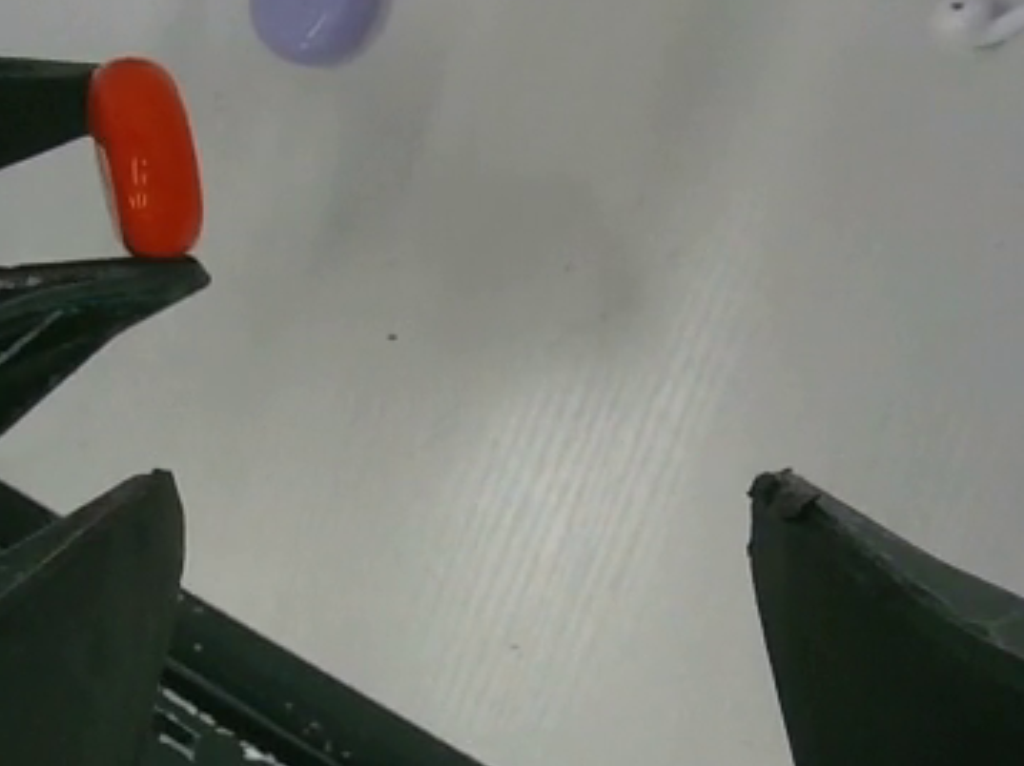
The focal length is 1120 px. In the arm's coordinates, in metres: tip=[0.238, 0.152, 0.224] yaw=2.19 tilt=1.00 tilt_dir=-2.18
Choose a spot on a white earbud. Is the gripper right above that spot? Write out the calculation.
White earbud: pixel (971, 24)
Going straight down, the gripper lands at: (792, 441)
Gap right in the picture ≈ 0.052 m
Gap up in the picture ≈ 0.118 m
Picture right, in the arm's axes = (cos(yaw), sin(yaw)) = (cos(2.19), sin(2.19)) = (-0.580, 0.814)
Picture up, in the arm's axes = (-sin(yaw), cos(yaw)) = (-0.814, -0.580)
Move = gap right · picture right + gap up · picture up = 0.052 · (-0.580, 0.814) + 0.118 · (-0.814, -0.580) = (-0.126, -0.026) m
Goal = tip + move = (0.238, 0.152) + (-0.126, -0.026) = (0.112, 0.126) m
Length of the move = √((-0.126)² + (-0.026)²) = 0.129 m
Lined up (within 0.02 m)? 0.129 ≥ 0.02, so no
